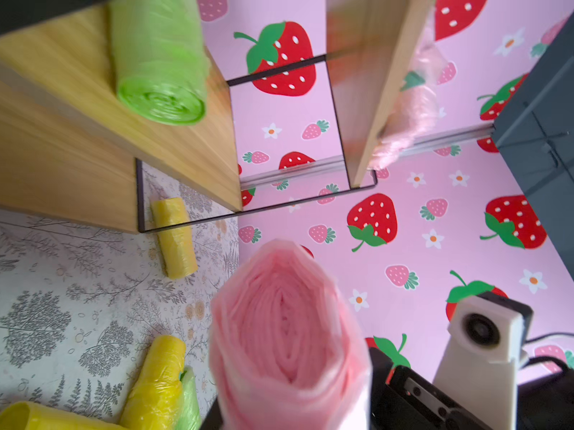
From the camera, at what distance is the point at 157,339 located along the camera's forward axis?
358mm

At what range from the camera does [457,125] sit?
0.82 metres

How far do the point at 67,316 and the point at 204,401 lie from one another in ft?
1.04

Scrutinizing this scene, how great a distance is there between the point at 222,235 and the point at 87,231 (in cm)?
39.3

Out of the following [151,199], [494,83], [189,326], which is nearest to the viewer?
[151,199]

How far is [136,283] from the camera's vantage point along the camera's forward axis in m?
0.36

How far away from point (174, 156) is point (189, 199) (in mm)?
367

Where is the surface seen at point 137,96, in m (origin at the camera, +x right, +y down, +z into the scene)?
(-0.091, -0.067, 0.150)

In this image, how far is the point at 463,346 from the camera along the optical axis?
17.4 centimetres

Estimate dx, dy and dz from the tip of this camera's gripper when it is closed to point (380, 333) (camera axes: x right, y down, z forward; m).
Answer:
(0.267, 0.268, 0.586)

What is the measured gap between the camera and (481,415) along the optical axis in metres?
0.16

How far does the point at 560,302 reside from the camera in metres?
0.62

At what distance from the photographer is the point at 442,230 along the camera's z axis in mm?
749

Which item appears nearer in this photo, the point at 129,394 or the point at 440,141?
the point at 129,394

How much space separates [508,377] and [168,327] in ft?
1.42

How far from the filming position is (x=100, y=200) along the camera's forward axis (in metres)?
0.32

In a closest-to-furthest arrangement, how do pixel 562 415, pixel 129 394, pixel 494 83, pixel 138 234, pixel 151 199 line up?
1. pixel 562 415
2. pixel 129 394
3. pixel 138 234
4. pixel 151 199
5. pixel 494 83

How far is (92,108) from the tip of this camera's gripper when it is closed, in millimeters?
157

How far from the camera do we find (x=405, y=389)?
8.4 centimetres

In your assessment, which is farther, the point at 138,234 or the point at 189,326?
the point at 189,326

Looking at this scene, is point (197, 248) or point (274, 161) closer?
point (197, 248)

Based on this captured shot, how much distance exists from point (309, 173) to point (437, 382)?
0.77 metres

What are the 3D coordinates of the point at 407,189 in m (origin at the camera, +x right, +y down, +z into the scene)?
(0.413, -0.081, 0.822)

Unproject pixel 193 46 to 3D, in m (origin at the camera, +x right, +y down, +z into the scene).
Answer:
(-0.062, -0.105, 0.165)

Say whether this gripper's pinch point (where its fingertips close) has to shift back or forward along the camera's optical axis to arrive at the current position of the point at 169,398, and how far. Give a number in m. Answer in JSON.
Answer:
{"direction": "back", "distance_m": 0.020}

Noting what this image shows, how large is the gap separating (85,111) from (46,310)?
0.730 ft

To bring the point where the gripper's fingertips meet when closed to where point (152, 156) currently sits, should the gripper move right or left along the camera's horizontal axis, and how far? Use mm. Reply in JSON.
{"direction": "left", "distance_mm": 99}
